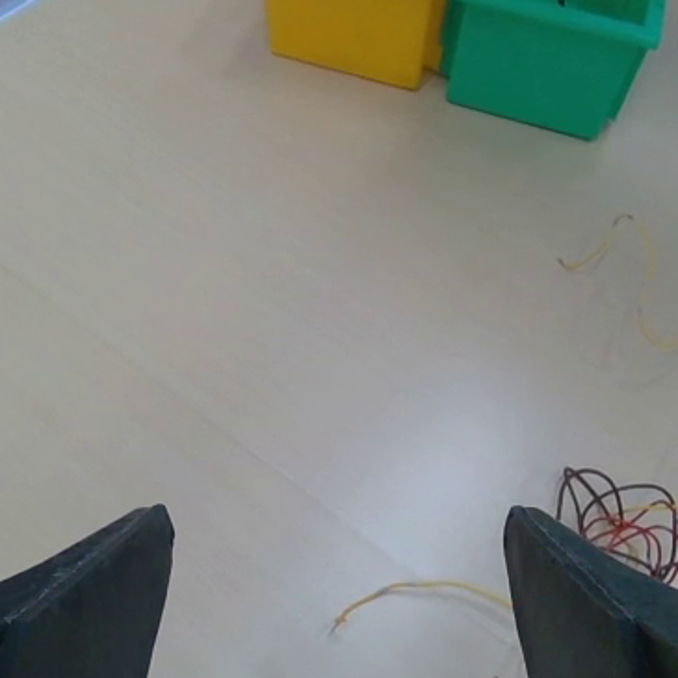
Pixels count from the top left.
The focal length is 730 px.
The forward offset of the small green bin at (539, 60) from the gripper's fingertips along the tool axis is 0.36 m.
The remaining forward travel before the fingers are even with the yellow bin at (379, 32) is 0.39 m.
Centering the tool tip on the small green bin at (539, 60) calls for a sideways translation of 0.11 m to the right.
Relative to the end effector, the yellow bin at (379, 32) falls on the right.
